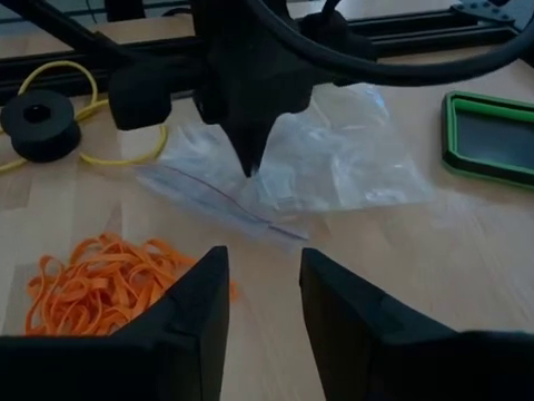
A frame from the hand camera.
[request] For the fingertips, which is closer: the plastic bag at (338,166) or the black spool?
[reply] The plastic bag
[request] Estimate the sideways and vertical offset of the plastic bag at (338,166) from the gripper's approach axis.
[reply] Right by 9.6 cm / down by 3.4 cm
